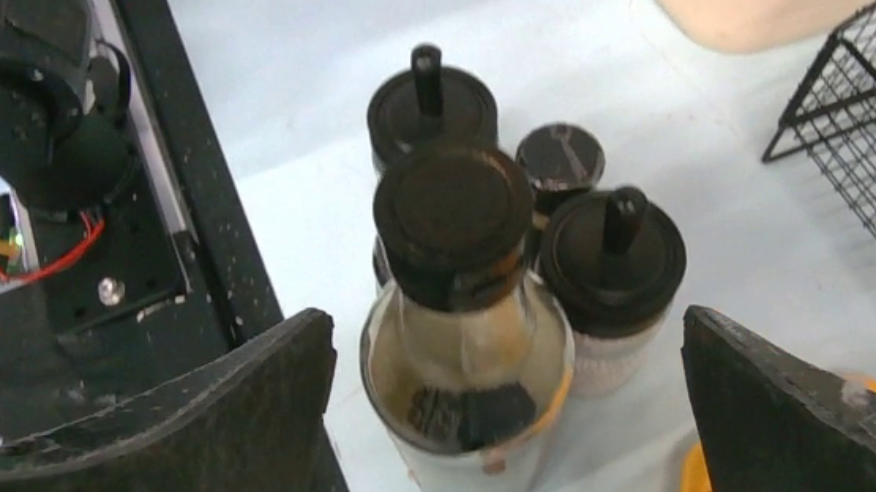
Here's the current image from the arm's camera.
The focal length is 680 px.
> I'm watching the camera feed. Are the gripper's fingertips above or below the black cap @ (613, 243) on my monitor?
below
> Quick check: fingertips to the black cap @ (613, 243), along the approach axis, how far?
9.3 cm
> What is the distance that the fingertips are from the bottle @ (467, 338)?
1.1 cm
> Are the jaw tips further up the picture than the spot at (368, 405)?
yes
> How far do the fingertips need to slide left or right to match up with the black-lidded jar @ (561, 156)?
right by 2.4 cm
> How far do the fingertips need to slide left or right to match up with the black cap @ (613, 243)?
right by 4.2 cm
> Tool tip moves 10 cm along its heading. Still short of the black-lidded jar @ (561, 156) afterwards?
yes
